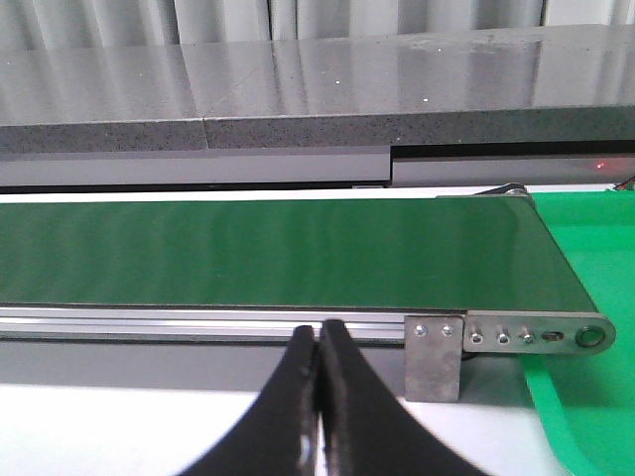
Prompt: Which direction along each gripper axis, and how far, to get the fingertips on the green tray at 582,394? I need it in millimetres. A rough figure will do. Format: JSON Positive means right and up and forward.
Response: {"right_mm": 165, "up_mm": -137, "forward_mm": 157}

